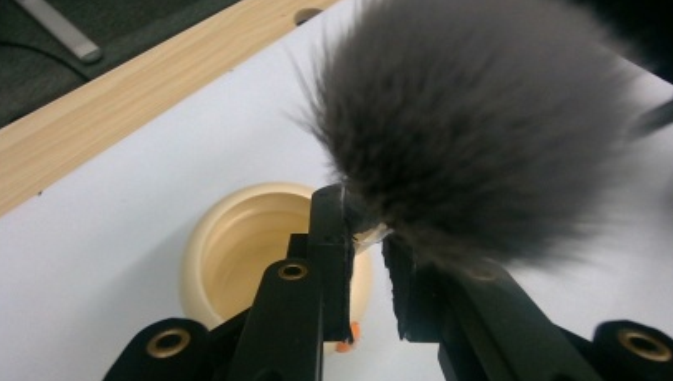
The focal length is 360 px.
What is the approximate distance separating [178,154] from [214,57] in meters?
0.148

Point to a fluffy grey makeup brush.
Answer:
[479,135]

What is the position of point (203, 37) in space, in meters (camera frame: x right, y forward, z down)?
(-0.154, 0.411, -0.177)

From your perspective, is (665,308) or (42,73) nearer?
(665,308)

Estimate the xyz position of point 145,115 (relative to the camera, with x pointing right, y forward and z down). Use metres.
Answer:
(-0.189, 0.351, -0.075)

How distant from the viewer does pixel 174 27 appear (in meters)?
1.341

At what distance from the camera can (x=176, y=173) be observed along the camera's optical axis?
0.303 m

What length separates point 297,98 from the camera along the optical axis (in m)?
0.364

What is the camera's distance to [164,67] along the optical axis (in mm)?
382

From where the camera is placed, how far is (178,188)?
297mm

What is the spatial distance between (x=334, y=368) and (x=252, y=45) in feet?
1.152

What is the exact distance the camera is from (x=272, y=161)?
0.324m

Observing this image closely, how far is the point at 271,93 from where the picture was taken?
0.362 m

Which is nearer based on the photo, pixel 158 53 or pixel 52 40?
pixel 158 53

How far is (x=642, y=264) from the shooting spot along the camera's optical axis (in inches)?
13.18

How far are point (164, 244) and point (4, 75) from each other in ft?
4.404

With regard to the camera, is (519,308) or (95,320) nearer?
(519,308)

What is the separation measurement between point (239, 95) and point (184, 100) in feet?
0.169
